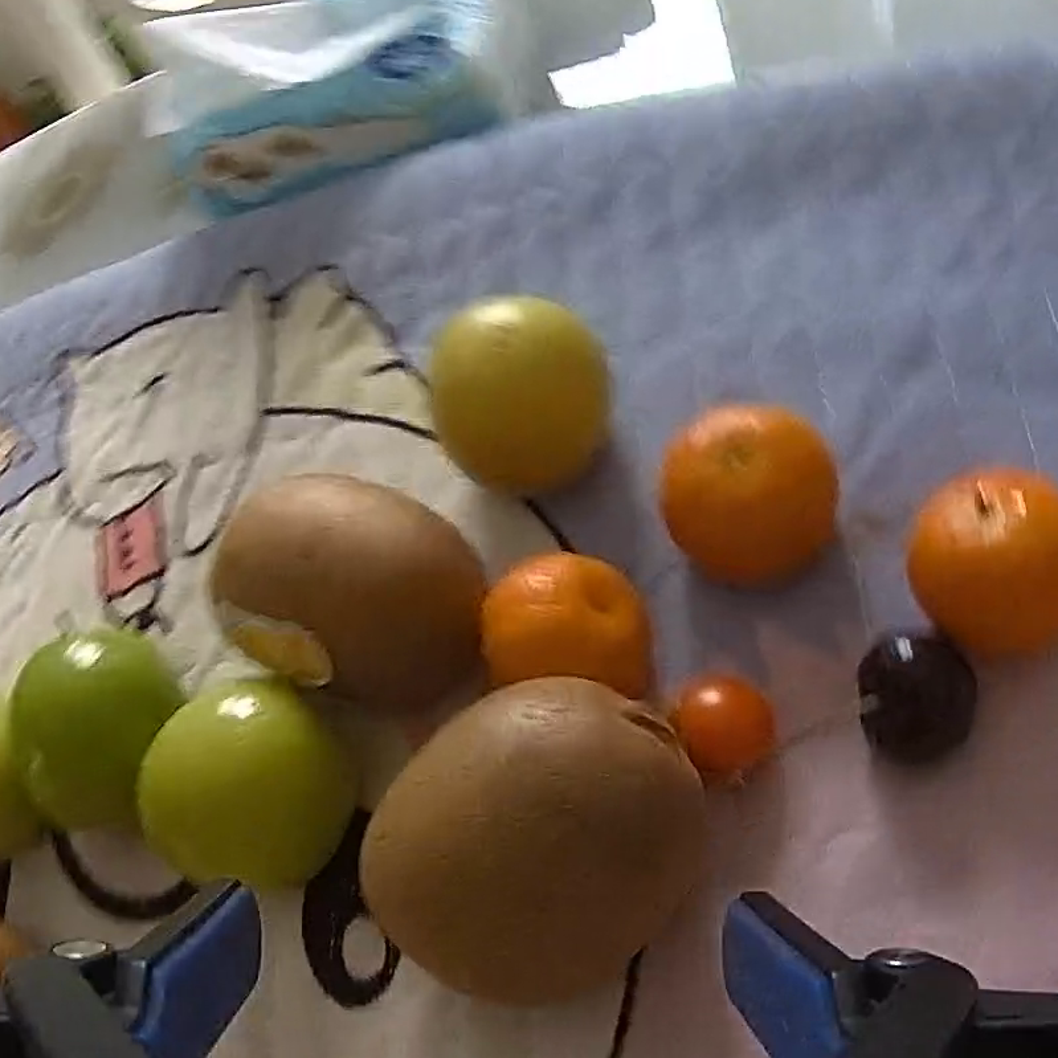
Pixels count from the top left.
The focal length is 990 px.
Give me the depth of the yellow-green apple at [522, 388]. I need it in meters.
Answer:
0.219 metres
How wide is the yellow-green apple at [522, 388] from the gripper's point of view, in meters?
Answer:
0.043 metres
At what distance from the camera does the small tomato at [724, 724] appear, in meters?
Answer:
0.194 metres
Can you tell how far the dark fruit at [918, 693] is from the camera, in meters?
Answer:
0.180 metres
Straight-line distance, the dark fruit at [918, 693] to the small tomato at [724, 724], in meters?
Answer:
0.039 metres
